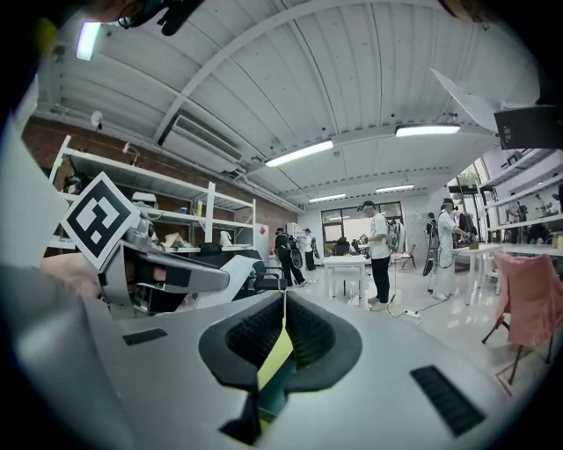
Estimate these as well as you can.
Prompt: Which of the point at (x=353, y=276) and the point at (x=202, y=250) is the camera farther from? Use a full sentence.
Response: For the point at (x=353, y=276) versus the point at (x=202, y=250), the deeper object is the point at (x=353, y=276).

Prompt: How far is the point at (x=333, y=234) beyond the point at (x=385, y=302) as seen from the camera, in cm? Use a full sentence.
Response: Subtracting the depth of the point at (x=385, y=302) from that of the point at (x=333, y=234) gives 408 cm.

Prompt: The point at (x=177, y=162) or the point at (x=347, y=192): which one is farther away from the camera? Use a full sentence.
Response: In terms of distance to the camera, between the point at (x=177, y=162) and the point at (x=347, y=192) the larger belongs to the point at (x=347, y=192).

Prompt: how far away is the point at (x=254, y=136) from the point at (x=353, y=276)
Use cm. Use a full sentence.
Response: Measured point to point, the point at (x=353, y=276) and the point at (x=254, y=136) are 299 cm apart.

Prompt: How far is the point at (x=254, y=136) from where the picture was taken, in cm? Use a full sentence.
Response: In camera coordinates, the point at (x=254, y=136) has a depth of 220 cm.

